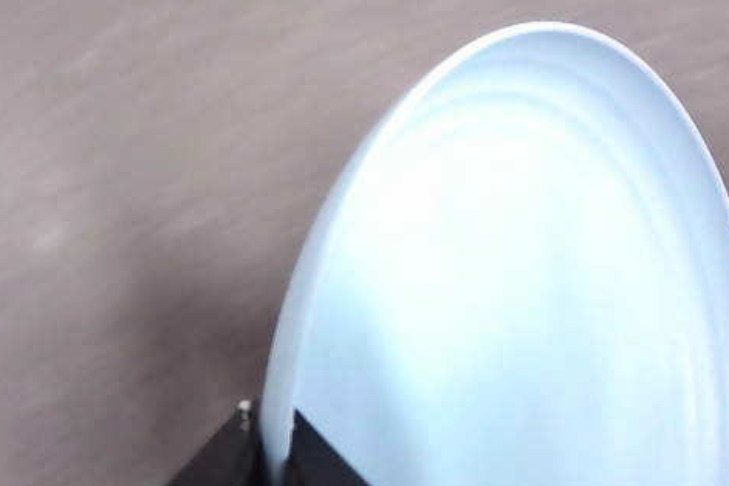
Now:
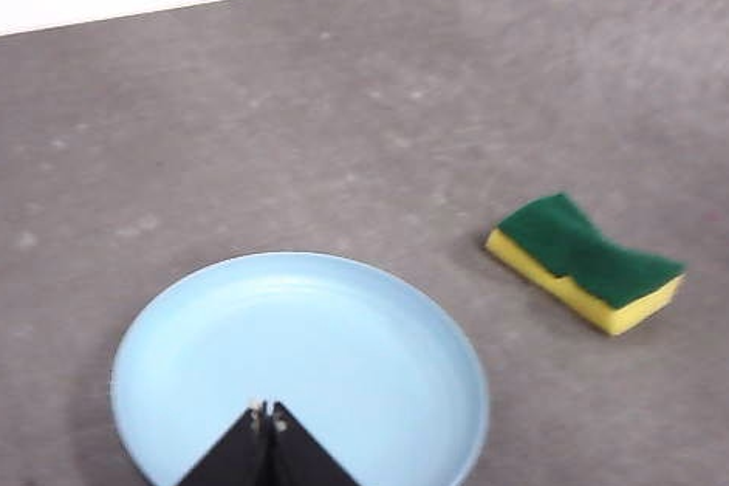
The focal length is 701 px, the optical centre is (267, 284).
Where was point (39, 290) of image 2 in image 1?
[65, 319]
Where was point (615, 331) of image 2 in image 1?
out of view
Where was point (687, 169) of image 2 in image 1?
out of view
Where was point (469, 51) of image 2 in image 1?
out of view
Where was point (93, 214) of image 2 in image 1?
[132, 187]
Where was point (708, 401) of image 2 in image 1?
out of view
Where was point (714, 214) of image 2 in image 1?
out of view
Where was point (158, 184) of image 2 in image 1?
[218, 135]
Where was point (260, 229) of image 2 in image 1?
hidden
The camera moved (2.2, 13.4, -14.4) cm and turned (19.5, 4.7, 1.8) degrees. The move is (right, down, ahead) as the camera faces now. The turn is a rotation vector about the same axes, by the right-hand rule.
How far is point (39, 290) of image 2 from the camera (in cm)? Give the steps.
In image 1: (65, 319)
Lens distortion: small
Without the rotation = (65, 319) rotated by (-19.5, -4.7, -1.8) degrees = (-14, 586)
Parallax in y = 586 - 290 = 296 px
Pixels from centre = 586 - 284 = 302 px
Depth = (focal length · move down - pixels from centre · move ahead) / parallax = (701 · 13.4 - 302 · (-14.4)) / 296 = (9393.4 - (-4348.8)) / 296 = 13742.2 / 296 = 46.4 cm
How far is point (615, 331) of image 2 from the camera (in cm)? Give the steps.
In image 1: out of view, so can't triangulate
Estimated depth ≈ 44.3 cm
